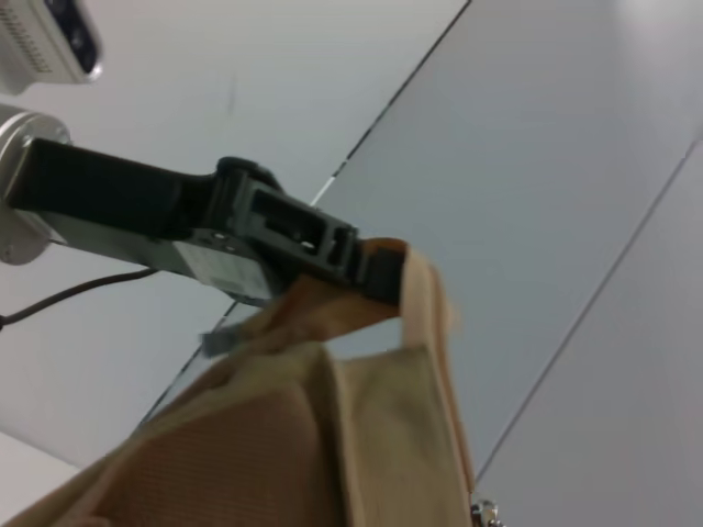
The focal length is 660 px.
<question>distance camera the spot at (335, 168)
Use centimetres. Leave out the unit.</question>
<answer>84.8</answer>
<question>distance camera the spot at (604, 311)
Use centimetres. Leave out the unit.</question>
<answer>58.7</answer>
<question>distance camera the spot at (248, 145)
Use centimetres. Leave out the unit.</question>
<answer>77.2</answer>
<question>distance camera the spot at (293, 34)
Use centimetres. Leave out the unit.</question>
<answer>76.3</answer>
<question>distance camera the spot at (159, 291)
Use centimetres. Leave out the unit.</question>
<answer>75.3</answer>
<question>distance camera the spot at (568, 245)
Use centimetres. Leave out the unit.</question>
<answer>63.5</answer>
